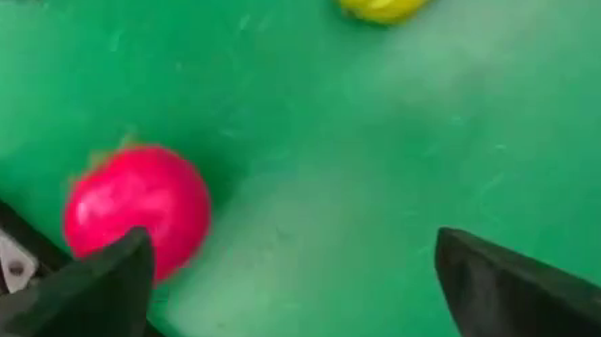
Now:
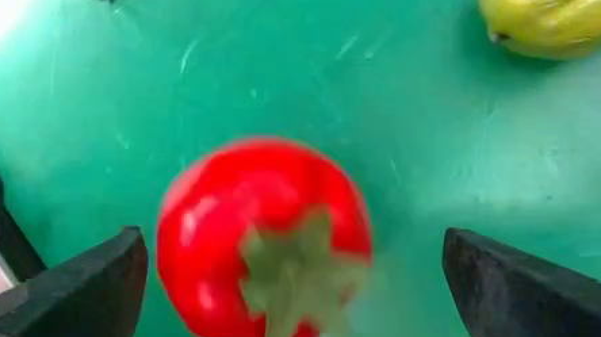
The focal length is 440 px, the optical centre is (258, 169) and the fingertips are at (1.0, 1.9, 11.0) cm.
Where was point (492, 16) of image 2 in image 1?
[340, 0]
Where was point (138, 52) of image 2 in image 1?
[71, 39]
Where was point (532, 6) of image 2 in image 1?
out of view
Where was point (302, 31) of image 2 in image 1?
[208, 9]
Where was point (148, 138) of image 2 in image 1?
[94, 113]
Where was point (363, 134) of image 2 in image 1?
[267, 89]
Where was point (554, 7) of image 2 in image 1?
out of view
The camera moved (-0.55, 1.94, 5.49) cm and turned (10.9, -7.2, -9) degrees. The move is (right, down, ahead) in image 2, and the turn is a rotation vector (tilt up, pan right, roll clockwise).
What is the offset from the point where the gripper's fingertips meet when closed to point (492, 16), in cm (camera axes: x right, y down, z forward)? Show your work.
In image 1: (340, 0)
Lens distortion: small
With the camera's turn undone = (340, 0) rotated by (-10.9, 7.2, 9) degrees = (412, 105)
Parallax in y = 105 - 16 = 89 px
Pixels from centre = 105 - 169 = -64 px
Depth = (focal length · move down - pixels from centre · move ahead) / parallax = (440 · 1.94 - (-64) · 5.49) / 89 = (853.6 - (-351.36)) / 89 = 1204.96 / 89 = 13.5 cm
Right of the camera = (x - centre x) · depth / focal length = (492 - 258) · 13.5 / 440 = 7.2 cm
Down from the camera = (y - centre y) · depth / focal length = (16 - 169) · 13.5 / 440 = -4.7 cm
From the fingertips = (right, down, depth) - fingertips = (7.2, -4.7, 13.5) - (1.0, 1.9, 11.0) = (6.2, -6.6, 2.5) cm
Between the fingers? no
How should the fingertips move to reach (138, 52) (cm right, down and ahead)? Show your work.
In image 1: (71, 39)
Lens distortion: small
With the camera's turn undone = (71, 39) rotated by (-10.9, 7.2, 9) degrees = (153, 108)
Parallax in y = 108 - 52 = 56 px
Pixels from centre = 108 - 169 = -61 px
Depth = (focal length · move down - pixels from centre · move ahead) / parallax = (440 · 1.94 - (-61) · 5.49) / 56 = (853.6 - (-334.89)) / 56 = 1188.49 / 56 = 21.2 cm
Right of the camera = (x - centre x) · depth / focal length = (138 - 258) · 21.2 / 440 = -5.8 cm
Down from the camera = (y - centre y) · depth / focal length = (52 - 169) · 21.2 / 440 = -5.6 cm
From the fingertips = (right, down, depth) - fingertips = (-5.8, -5.6, 21.2) - (1.0, 1.9, 11.0) = (-6.8, -7.5, 10.2) cm
Between the fingers? no
